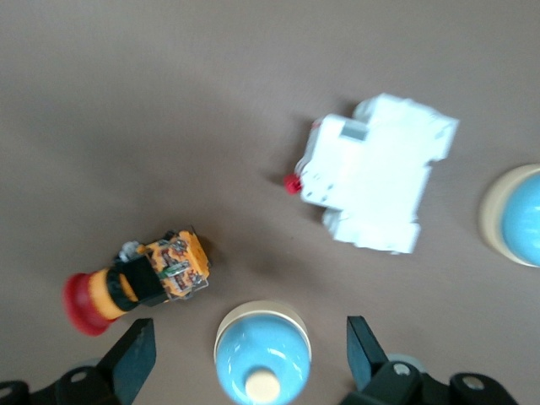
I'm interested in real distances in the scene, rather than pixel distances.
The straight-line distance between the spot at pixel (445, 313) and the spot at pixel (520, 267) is 2.3 in.
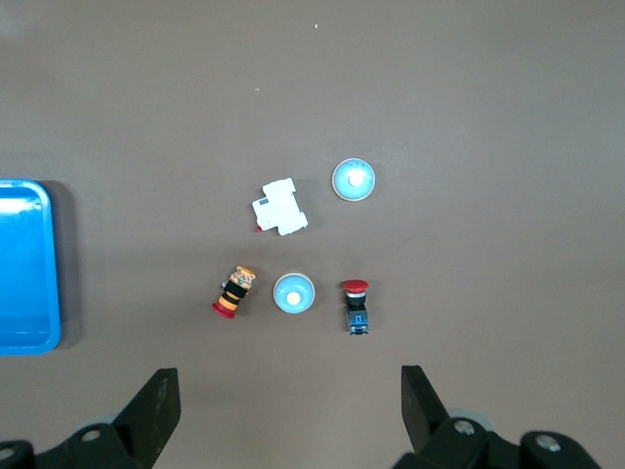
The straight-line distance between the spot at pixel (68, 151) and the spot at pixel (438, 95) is 22.4 in.
